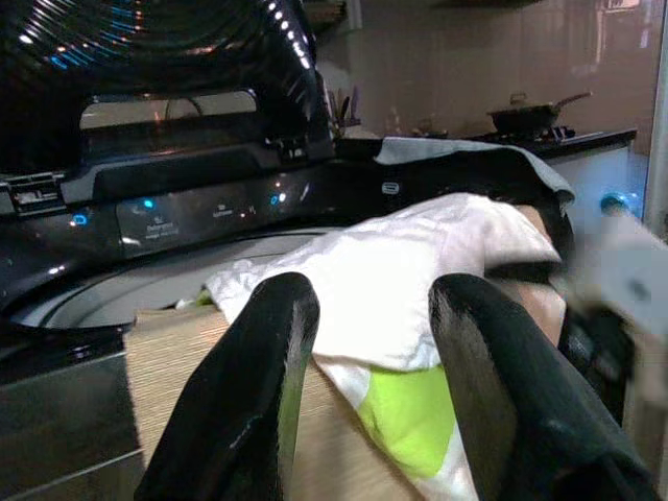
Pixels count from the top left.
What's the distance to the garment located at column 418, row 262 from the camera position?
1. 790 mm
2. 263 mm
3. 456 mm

2. 263 mm

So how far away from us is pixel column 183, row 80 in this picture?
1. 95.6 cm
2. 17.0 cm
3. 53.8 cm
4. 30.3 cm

3. 53.8 cm

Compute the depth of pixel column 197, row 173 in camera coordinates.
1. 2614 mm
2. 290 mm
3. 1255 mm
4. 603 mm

4. 603 mm

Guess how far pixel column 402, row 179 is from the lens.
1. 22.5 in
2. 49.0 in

1. 22.5 in

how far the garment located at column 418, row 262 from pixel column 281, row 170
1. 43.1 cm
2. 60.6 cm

1. 43.1 cm

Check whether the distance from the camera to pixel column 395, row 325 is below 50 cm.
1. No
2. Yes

2. Yes

